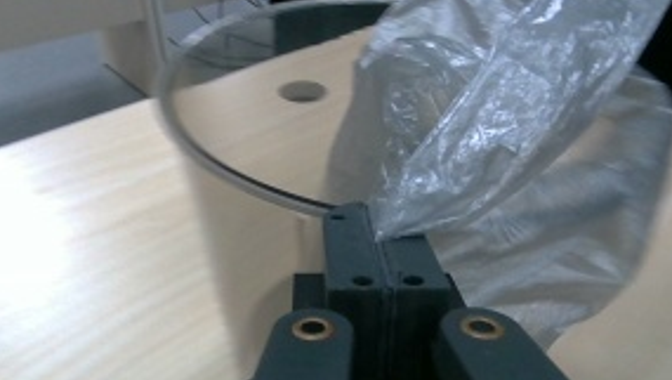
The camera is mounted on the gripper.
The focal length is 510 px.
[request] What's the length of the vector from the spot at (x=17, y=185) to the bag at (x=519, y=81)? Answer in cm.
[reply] Approx. 38.5 cm
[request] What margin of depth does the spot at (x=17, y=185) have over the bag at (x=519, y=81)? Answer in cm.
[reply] Approx. 25.7 cm
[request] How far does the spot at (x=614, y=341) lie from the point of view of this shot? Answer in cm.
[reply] Approx. 28.4 cm
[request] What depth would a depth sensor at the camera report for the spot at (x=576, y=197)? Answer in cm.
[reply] Approx. 12.5 cm
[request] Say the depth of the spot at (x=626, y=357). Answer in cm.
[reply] Approx. 27.6 cm
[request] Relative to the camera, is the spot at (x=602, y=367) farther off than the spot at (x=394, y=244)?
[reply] Yes
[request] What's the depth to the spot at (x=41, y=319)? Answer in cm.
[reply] Approx. 28.2 cm
